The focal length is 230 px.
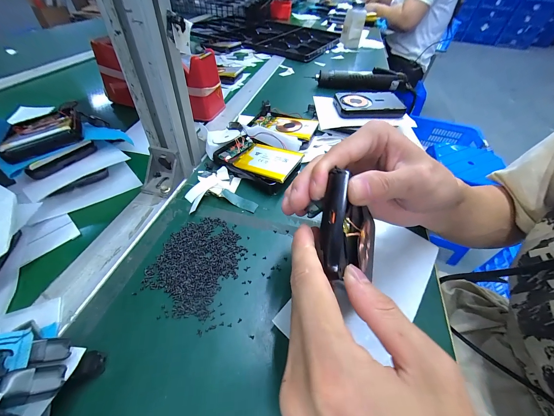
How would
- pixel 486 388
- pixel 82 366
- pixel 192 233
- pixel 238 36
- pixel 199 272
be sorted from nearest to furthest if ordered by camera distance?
pixel 82 366 < pixel 199 272 < pixel 192 233 < pixel 486 388 < pixel 238 36

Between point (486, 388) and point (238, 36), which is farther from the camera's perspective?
point (238, 36)

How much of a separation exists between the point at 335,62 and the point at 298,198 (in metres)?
0.728

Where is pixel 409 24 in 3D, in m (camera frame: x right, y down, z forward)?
(0.655, -0.904, 1.155)

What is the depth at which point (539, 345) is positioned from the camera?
0.788 ft

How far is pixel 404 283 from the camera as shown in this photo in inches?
9.07

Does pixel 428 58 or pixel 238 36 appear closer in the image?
pixel 238 36

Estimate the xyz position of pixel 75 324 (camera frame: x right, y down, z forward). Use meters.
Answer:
(-0.156, 0.090, 0.180)

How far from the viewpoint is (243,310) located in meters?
0.197

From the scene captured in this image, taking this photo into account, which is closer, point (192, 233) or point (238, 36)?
point (192, 233)

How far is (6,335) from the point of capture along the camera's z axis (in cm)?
13.4

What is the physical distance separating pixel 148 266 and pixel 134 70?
0.595ft

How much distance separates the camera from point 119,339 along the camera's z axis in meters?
0.175

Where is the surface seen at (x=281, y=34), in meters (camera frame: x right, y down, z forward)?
(0.015, -0.624, 0.845)

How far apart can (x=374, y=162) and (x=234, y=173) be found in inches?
7.20

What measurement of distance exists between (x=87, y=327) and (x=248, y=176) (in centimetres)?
20.8

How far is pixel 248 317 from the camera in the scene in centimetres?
19.3

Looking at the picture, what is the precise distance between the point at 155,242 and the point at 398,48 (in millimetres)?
1576

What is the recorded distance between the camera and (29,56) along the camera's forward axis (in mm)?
604

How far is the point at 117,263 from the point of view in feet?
0.710

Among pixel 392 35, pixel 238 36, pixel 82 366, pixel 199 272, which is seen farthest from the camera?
pixel 392 35

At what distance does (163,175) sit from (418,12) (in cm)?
148.2

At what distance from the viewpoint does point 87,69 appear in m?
0.518
